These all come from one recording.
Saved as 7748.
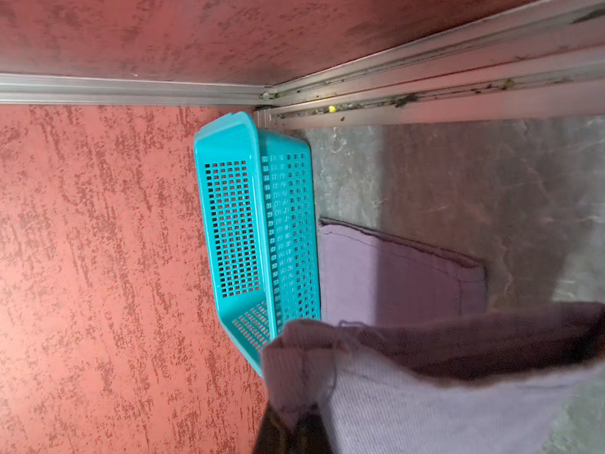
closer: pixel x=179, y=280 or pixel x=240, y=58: pixel x=240, y=58
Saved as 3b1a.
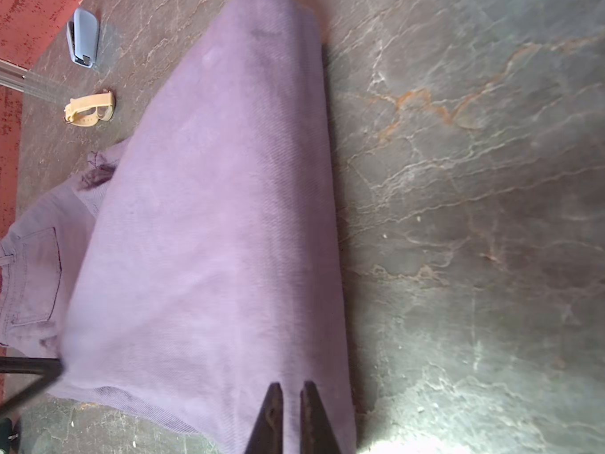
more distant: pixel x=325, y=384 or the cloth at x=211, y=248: cloth at x=211, y=248
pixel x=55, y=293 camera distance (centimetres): 39.2
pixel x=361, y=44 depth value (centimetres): 17.4
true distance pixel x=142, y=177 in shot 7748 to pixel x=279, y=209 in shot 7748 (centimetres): 28.5
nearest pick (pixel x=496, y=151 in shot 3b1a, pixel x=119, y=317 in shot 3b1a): pixel x=496, y=151 in shot 3b1a
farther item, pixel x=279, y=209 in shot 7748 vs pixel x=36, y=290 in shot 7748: pixel x=36, y=290 in shot 7748
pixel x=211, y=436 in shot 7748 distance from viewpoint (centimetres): 69.1
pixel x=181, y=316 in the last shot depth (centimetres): 18.4
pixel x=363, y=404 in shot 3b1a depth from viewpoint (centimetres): 15.7
